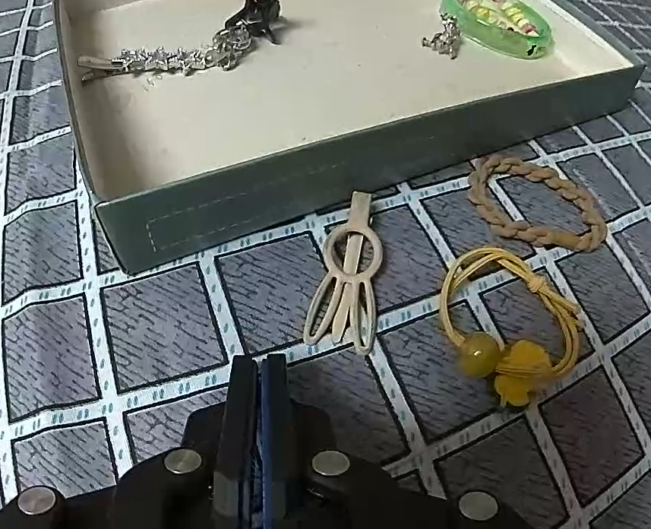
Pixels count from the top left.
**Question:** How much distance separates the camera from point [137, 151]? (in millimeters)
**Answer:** 169 millimeters or so.

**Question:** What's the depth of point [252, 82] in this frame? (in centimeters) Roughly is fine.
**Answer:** Roughly 20 centimeters.

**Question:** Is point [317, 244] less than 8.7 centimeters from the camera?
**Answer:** No

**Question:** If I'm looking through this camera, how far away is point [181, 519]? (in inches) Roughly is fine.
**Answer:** Roughly 3 inches.

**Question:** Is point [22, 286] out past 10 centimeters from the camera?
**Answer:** Yes

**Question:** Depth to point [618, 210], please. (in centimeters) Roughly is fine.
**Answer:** About 18 centimeters from the camera.

